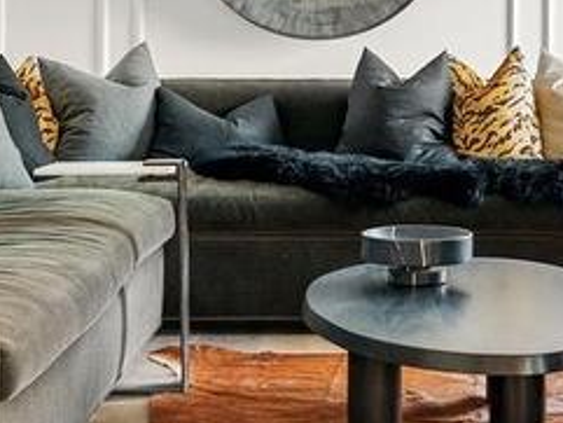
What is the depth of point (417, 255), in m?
3.809
